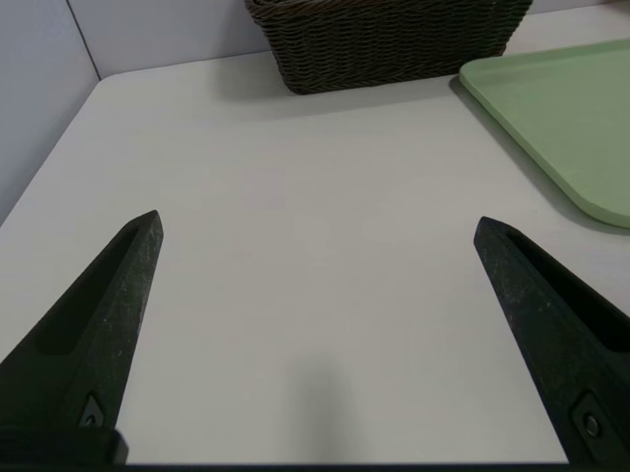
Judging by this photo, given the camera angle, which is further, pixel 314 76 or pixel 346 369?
pixel 314 76

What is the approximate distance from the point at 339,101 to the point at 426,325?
285mm

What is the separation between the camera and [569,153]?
1.105 ft

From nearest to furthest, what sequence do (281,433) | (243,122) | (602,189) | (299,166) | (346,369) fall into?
(281,433), (346,369), (602,189), (299,166), (243,122)

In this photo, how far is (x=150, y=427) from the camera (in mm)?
197

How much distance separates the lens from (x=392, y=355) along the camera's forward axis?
0.718 ft

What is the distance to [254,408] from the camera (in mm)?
202

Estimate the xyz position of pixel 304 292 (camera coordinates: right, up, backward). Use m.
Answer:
(-0.006, -0.034, -0.254)

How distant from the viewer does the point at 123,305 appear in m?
0.089

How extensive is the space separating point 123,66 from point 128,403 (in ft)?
1.683

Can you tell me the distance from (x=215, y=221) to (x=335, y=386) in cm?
15.8

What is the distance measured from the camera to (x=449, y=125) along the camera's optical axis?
1.278ft

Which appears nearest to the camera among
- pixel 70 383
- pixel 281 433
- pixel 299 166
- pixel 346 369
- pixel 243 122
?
pixel 70 383

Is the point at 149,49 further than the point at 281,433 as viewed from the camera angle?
Yes

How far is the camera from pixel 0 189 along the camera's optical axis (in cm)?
35.7

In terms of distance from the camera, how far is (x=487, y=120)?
38.9cm

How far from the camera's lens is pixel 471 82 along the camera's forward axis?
0.420 meters

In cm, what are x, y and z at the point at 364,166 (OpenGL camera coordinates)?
(4.0, 5.7, -35.0)

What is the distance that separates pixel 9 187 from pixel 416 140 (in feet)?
1.218

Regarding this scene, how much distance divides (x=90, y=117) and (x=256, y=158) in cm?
24.2

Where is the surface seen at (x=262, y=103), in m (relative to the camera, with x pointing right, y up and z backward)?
(-0.058, 0.144, -0.457)
